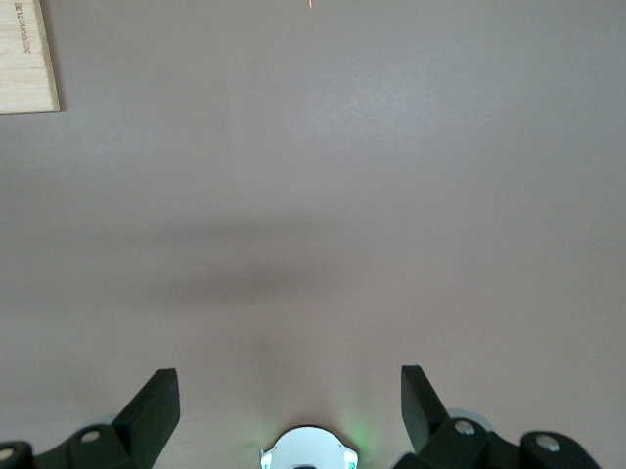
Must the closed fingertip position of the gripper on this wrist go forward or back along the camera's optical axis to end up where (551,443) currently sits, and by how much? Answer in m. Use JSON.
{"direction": "back", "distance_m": 0.071}

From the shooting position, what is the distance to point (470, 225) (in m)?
0.632

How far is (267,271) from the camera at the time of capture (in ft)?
2.170

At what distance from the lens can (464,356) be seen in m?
0.688

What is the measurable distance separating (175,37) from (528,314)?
746mm

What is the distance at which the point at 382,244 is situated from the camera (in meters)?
0.644

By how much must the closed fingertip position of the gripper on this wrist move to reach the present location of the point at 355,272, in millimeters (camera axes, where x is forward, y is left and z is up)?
(493, -80, -3)

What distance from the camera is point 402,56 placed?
0.574m

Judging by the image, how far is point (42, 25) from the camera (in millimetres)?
577

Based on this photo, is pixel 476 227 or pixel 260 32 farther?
pixel 476 227

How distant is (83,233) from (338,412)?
0.571m

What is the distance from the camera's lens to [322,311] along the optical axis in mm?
676

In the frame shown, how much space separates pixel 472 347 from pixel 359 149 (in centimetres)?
41.0

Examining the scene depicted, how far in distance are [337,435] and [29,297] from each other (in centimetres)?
63.4

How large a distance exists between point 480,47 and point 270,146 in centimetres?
35.5

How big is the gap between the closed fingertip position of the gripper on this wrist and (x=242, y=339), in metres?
0.560

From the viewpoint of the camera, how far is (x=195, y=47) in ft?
1.904

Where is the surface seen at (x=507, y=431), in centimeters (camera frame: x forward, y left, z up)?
(72.2, -36.9, -37.7)

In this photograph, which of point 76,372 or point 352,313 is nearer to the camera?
point 352,313

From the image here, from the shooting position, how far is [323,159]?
0.614 m

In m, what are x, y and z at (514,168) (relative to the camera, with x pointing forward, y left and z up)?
(0.608, -0.323, 0.109)

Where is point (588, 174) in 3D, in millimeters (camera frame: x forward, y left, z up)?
(607, -442, 100)

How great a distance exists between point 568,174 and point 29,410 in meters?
1.083

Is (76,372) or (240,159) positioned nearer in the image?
(240,159)

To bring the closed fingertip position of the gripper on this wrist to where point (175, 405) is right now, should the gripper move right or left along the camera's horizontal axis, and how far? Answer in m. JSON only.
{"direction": "left", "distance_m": 0.044}
